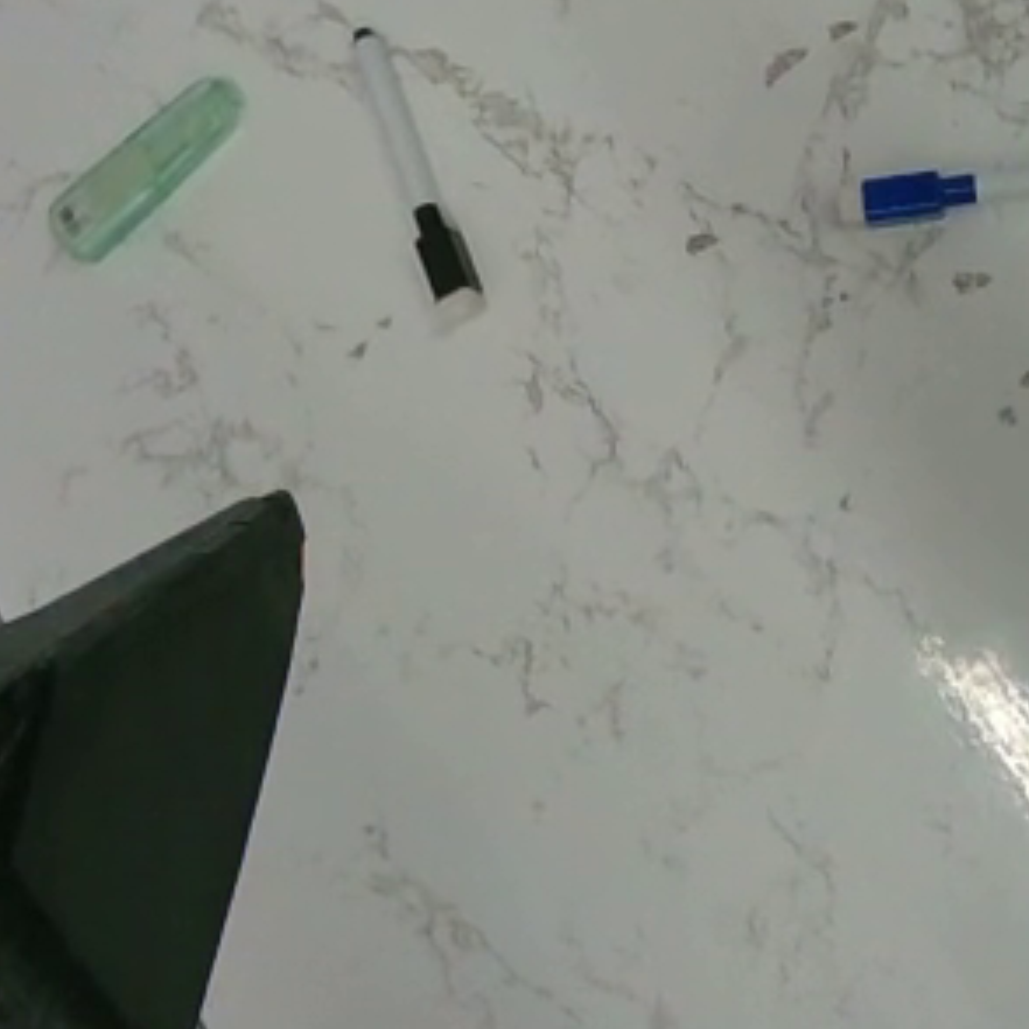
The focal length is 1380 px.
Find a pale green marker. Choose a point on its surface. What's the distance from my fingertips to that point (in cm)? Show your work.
Where the fingertips would meet: at (686, 520), depth ≈ 14.9 cm
Pale green marker: at (148, 173), depth ≈ 48.9 cm
Forward = object depth − fingertip depth = 48.9 − 14.9 = 34.0 cm
Right of the fingertips ≈ -19.6 cm
Down from the fingertips ≈ -8.1 cm
Distance = √(forward² + right² + down²) = √(34.0² + (-19.6)² + (-8.1)²) = 40.1 cm
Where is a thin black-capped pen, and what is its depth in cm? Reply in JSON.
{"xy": [407, 166], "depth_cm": 46.8}
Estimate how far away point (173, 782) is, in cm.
11.2
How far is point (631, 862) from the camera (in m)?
0.416
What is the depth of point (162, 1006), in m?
0.110
